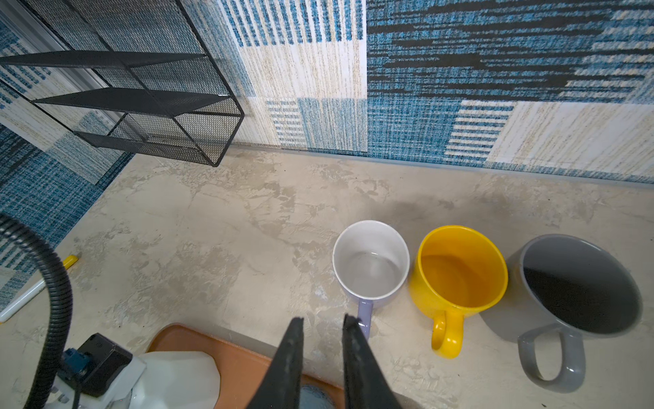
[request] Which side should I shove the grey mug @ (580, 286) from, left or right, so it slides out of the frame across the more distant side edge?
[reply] right
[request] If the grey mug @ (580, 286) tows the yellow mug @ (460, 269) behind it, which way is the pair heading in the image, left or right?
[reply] right
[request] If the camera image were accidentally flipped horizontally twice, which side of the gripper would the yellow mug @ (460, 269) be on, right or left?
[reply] right
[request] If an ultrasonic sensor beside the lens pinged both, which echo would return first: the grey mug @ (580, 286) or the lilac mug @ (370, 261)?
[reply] the grey mug
